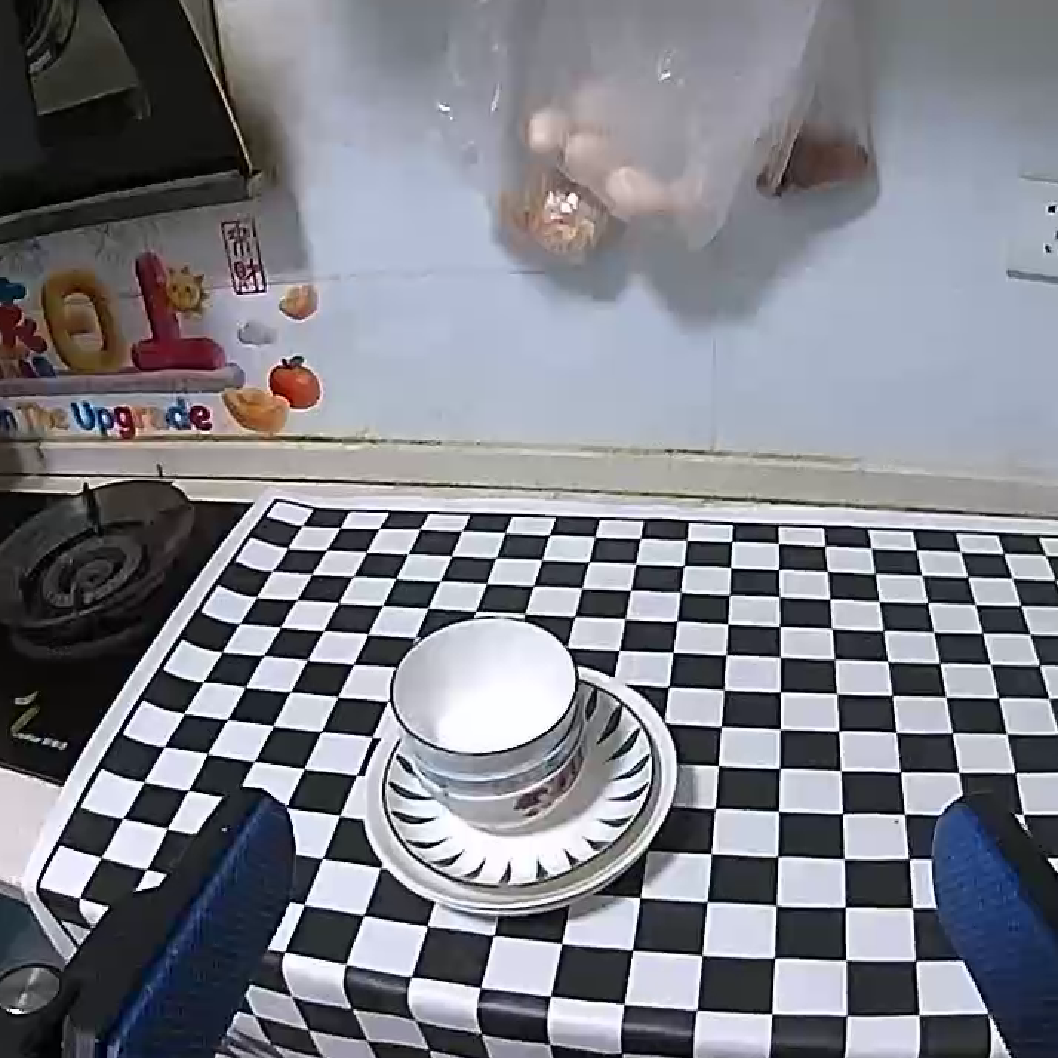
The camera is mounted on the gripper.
[request] I need the width of the bowl at (488, 698). Answer in cm. Round it.
[reply] Roughly 11 centimetres
[request] So how far is the plate at (488, 873) from the bowl at (488, 698)? Answer in cm. Round it.
[reply] Roughly 11 centimetres
[request] Estimate the camera's range to the plate at (488, 873). Answer in cm. Round it.
[reply] Roughly 52 centimetres
